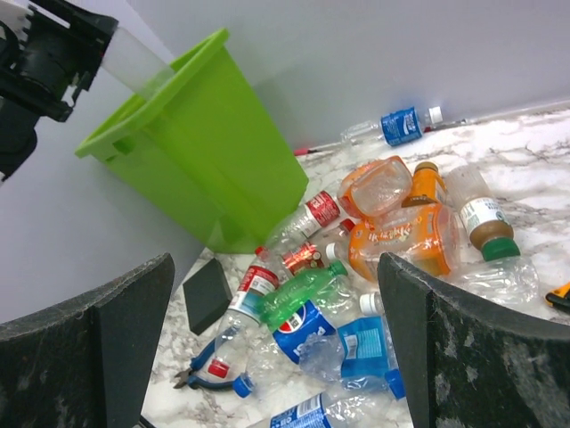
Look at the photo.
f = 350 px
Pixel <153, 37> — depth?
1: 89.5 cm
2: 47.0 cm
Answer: 1: 89.5 cm
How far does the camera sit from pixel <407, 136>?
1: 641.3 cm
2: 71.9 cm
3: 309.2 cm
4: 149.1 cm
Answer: 2: 71.9 cm
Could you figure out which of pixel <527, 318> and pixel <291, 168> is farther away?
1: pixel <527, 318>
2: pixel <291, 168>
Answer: 2: pixel <291, 168>
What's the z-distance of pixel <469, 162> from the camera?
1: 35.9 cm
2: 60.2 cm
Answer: 2: 60.2 cm
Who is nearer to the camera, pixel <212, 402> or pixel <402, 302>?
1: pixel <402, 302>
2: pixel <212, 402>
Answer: 1: pixel <402, 302>
